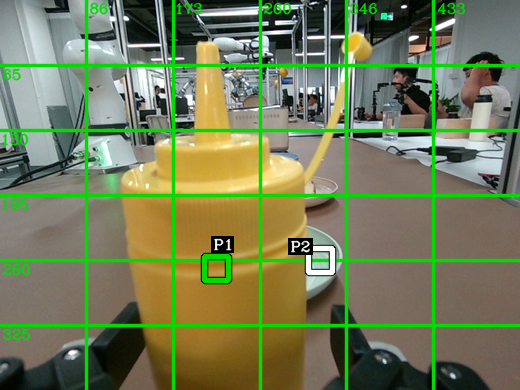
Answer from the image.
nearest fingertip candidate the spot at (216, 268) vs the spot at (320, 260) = The spot at (216, 268)
